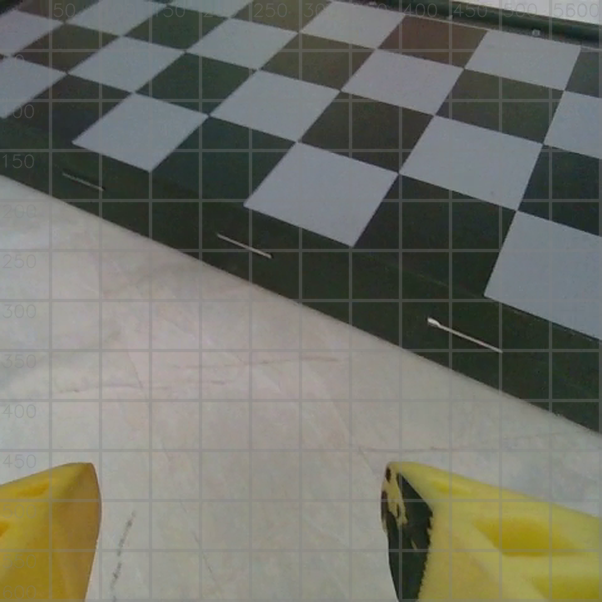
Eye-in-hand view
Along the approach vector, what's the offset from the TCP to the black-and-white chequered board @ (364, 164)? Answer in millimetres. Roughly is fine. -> Approximately 112 millimeters
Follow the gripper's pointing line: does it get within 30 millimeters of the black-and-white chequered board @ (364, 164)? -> No
